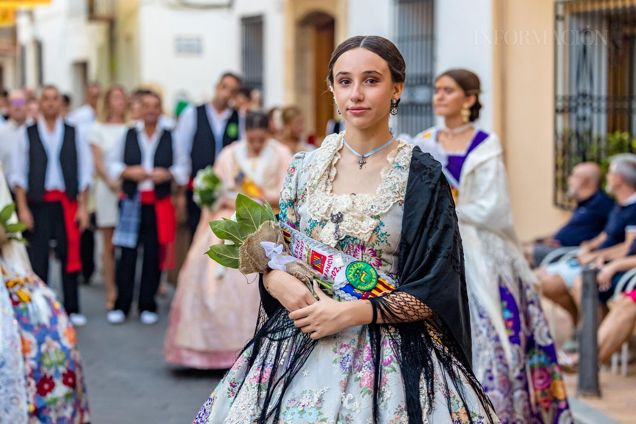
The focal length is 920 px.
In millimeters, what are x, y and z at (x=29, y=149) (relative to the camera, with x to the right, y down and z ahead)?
(-2541, -552, 8094)

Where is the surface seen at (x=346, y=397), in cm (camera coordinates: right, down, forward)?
(9, 56, 278)

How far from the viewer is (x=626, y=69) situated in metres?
9.43

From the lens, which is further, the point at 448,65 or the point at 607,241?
the point at 448,65

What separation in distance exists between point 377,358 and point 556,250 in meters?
5.18

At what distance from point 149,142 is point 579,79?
14.6ft

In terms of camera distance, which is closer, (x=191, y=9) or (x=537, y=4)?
(x=537, y=4)

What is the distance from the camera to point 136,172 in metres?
8.64

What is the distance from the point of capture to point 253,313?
22.2ft

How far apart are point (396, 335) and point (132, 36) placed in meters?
19.5

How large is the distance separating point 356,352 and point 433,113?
9443 millimetres

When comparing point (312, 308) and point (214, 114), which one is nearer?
point (312, 308)

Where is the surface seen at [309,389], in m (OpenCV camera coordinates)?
(-0.03, 0.55, 2.82)

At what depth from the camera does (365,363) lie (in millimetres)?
2811

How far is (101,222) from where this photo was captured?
30.7ft

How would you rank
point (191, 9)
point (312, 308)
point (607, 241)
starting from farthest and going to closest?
point (191, 9)
point (607, 241)
point (312, 308)

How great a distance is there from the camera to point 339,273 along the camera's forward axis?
2891 millimetres

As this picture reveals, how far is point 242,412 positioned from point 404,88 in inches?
407

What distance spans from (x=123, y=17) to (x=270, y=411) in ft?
67.4

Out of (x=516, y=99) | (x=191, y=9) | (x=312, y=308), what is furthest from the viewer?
(x=191, y=9)

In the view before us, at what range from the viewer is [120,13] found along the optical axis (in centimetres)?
2241

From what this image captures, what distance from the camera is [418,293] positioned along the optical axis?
9.12 feet

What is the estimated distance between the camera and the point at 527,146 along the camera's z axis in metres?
10.0
